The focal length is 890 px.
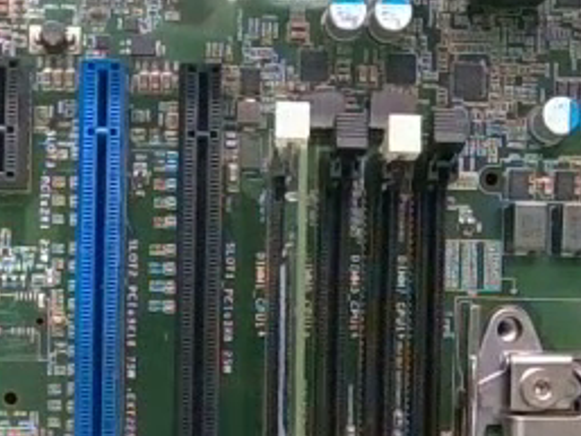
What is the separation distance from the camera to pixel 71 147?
0.192 metres

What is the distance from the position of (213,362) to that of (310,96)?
6.0 centimetres

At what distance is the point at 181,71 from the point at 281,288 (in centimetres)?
4.9

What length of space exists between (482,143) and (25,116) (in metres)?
0.098

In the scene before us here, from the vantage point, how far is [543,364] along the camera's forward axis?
0.190 m

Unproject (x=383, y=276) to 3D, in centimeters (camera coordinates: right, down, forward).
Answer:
(2.0, 1.3, 19.2)

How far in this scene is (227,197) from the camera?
0.192 m

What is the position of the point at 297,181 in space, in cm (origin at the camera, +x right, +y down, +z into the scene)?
(0.1, -0.7, 17.6)

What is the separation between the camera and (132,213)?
0.626 feet

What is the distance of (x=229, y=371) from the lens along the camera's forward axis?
0.188 metres

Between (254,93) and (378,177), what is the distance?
32 mm

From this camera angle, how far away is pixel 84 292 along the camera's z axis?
18.1 centimetres

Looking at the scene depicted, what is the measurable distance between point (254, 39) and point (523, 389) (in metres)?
0.094

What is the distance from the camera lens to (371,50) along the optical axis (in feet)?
0.654

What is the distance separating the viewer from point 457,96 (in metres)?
0.200

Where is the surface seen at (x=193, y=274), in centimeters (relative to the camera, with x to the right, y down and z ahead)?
(-2.1, 1.2, 18.8)

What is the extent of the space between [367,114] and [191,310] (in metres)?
0.056

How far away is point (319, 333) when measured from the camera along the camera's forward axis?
18.9 cm
